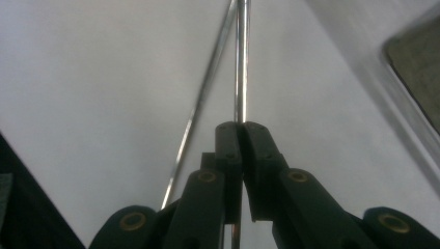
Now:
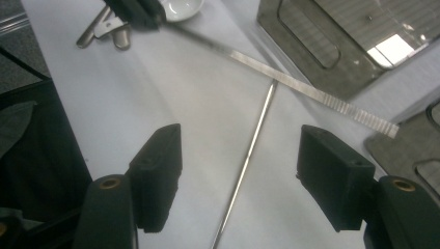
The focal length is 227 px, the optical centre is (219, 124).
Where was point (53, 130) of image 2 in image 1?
out of view
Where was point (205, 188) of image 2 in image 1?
[156, 123]
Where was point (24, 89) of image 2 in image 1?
out of view
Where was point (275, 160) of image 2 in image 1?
[251, 79]
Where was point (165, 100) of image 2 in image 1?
out of view
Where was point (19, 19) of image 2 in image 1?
out of view
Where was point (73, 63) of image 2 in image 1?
out of view
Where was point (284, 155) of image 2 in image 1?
[265, 71]
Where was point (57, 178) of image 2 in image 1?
out of view
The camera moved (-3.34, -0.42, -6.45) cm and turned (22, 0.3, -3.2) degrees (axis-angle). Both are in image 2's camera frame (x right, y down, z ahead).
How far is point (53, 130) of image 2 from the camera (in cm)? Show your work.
In image 1: out of view, so can't triangulate
Depth ≈ 29.2 cm
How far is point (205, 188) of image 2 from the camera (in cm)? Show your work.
In image 1: (156, 123)
Lens distortion: small
With the camera's turn undone = (156, 123) rotated by (-22, -0.3, 3.2) degrees = (148, 211)
Parallax in x = 148 - 205 = -57 px
Pixels from centre = 148 - 219 = -71 px
Depth = (focal length × move right - pixels from centre × move ahead) / parallax = (227 × (-3.34) - (-71) × (-6.45)) / (-57) = (-758.18 - 457.95) / (-57) = -1216.13 / (-57) = 21.3 cm
